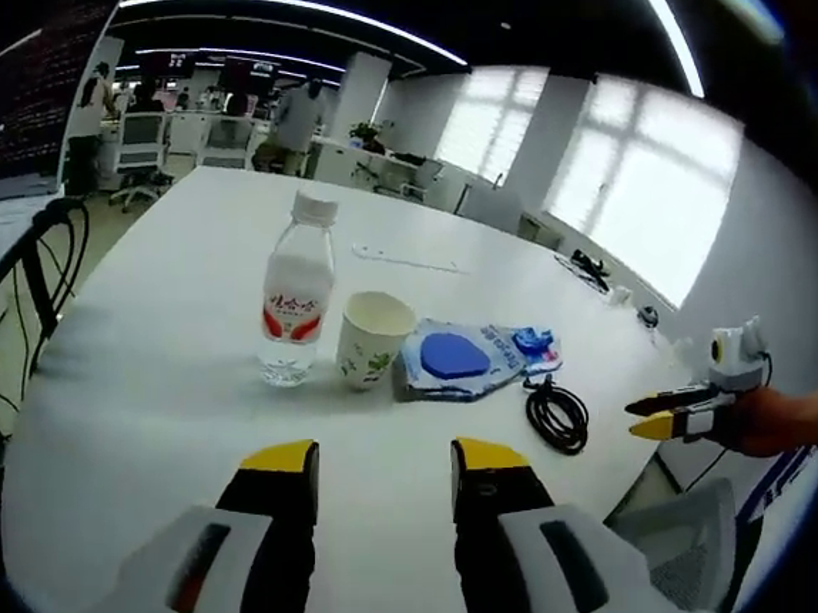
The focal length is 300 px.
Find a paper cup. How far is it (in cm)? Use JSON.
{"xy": [374, 340], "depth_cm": 25.5}
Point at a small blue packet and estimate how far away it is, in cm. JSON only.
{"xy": [533, 342], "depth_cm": 46.6}
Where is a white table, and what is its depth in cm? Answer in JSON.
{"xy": [134, 399], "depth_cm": 18.8}
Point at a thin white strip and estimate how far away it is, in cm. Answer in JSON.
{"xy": [412, 260], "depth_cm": 64.6}
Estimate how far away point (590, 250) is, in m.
2.252
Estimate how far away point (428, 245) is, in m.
0.759
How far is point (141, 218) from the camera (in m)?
0.425
